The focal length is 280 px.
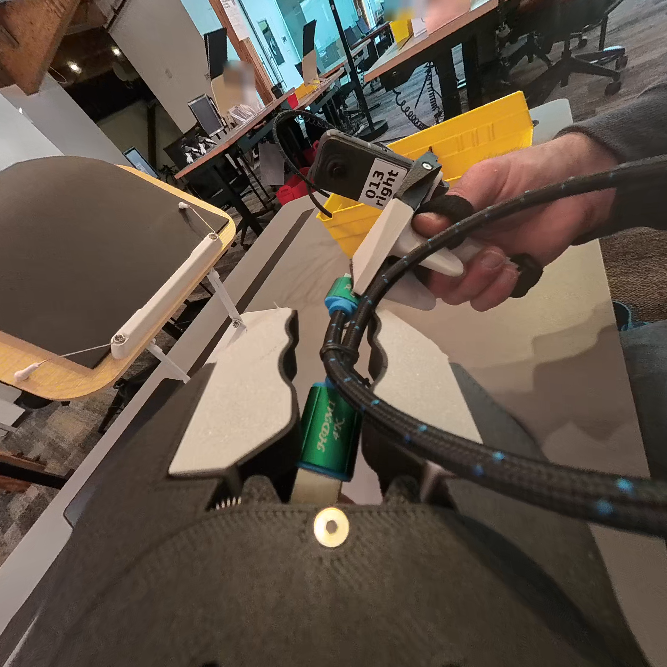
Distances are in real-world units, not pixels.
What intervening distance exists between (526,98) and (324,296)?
2683 millimetres

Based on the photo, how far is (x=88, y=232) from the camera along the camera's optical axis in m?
0.373

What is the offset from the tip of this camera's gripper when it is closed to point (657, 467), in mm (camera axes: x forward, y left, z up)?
(52, -226, -103)

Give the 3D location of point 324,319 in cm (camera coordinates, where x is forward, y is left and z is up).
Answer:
(45.6, 1.4, 2.3)

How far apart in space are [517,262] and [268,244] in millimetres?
695

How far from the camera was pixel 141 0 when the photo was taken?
484.0 centimetres

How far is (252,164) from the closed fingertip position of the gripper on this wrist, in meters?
4.465

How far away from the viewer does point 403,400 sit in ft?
0.259

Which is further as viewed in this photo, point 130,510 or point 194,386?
point 194,386

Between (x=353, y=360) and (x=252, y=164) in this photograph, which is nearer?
(x=353, y=360)

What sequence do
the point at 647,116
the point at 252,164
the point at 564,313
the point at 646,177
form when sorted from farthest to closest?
the point at 252,164
the point at 564,313
the point at 647,116
the point at 646,177

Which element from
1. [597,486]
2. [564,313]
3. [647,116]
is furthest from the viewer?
[564,313]

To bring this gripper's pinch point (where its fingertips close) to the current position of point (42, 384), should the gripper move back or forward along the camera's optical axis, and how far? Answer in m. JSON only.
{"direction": "forward", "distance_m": 0.142}

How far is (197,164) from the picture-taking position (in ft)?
7.236

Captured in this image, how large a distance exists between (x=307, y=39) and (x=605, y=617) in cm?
416.1

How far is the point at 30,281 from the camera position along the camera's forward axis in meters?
0.324

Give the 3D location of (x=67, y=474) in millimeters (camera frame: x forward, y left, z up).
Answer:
(1817, 1724, -915)

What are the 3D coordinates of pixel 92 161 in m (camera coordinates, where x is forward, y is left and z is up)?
(0.436, 0.375, 0.267)

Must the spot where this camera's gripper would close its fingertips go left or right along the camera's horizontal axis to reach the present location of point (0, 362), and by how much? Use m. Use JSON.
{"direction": "left", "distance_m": 0.337}

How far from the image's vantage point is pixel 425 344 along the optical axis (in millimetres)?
100

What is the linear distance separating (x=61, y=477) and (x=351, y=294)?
2179 millimetres

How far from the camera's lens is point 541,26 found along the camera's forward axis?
1633 mm

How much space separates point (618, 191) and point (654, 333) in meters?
0.173

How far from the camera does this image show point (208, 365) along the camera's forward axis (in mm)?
92

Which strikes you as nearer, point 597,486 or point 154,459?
point 597,486

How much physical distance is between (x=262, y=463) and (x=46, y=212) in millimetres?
520

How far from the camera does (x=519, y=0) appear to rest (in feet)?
3.742
